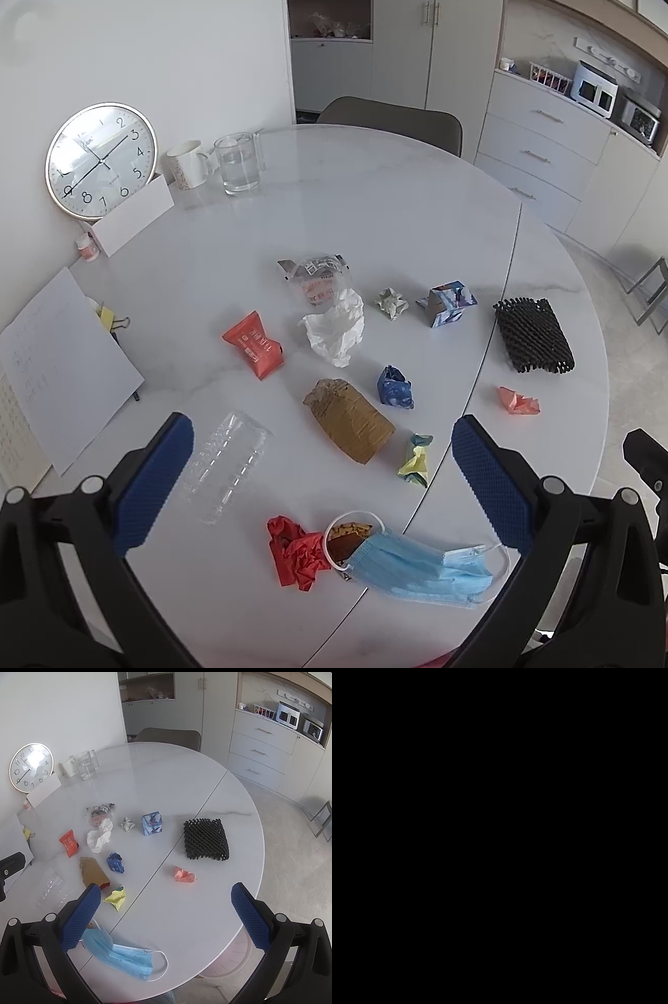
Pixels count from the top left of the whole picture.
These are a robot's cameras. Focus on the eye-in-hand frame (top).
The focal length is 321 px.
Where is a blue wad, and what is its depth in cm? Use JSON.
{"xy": [393, 386], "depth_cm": 34.4}
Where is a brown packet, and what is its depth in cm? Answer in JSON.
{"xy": [346, 428], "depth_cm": 31.7}
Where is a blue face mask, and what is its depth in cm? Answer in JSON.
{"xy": [420, 564], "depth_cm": 22.6}
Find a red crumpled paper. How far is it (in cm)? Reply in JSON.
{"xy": [295, 549], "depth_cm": 24.6}
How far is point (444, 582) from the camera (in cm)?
21.8
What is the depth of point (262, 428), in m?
0.35
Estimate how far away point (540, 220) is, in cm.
57.6
